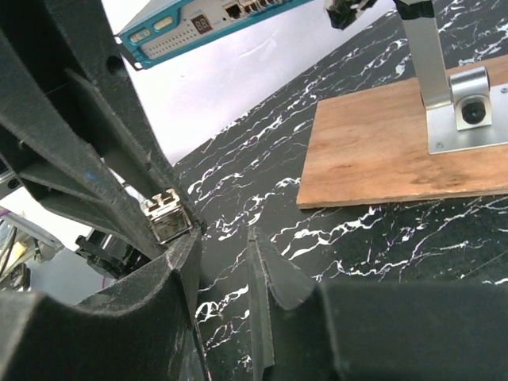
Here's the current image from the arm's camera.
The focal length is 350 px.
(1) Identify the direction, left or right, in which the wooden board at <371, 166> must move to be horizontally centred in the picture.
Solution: Left
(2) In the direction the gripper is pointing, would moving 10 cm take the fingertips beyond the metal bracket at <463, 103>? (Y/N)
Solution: N
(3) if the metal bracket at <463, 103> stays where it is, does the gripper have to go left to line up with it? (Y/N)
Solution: N
